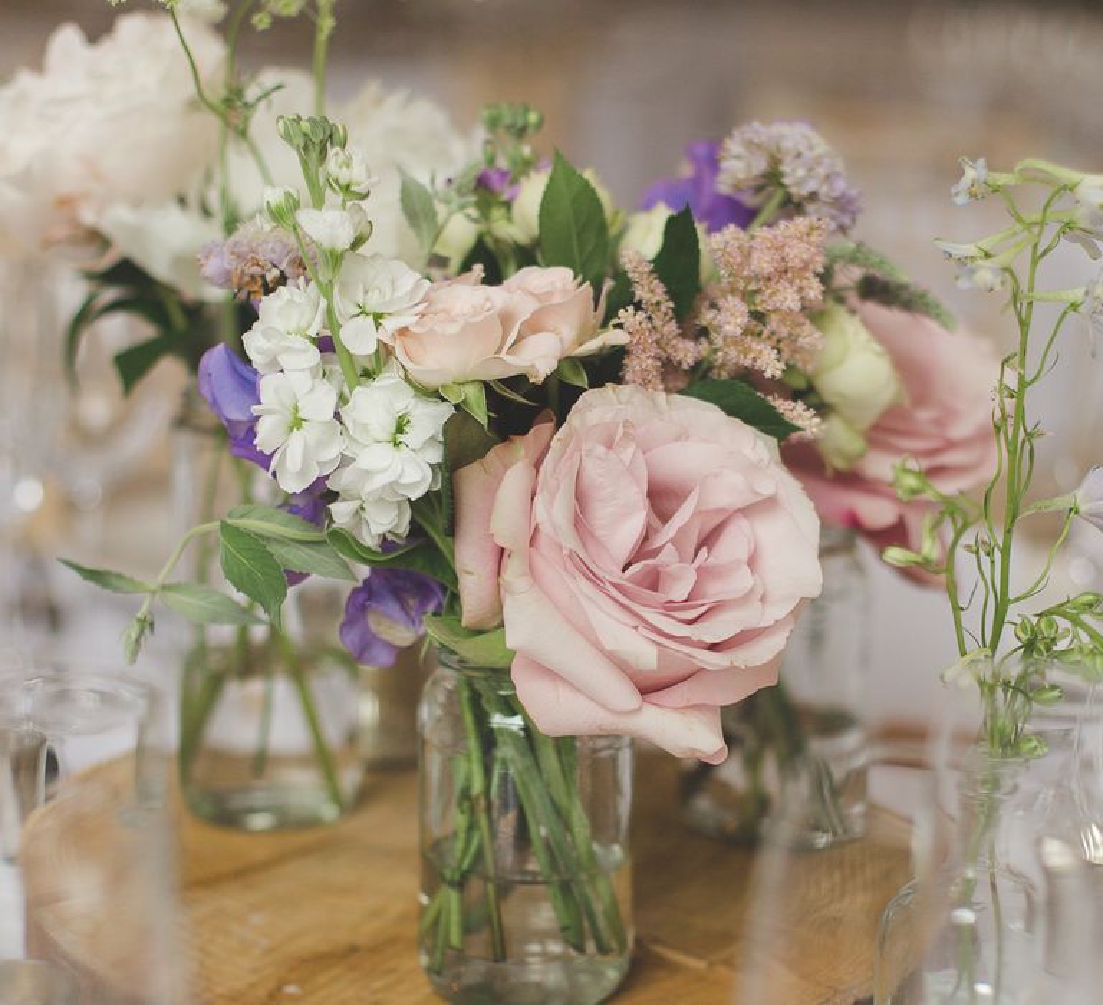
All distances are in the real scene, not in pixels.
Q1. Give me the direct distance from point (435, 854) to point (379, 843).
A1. 12.8 cm

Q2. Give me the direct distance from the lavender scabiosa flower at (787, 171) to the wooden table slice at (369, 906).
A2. 30.6 cm

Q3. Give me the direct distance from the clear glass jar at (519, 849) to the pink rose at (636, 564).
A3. 11.9 cm

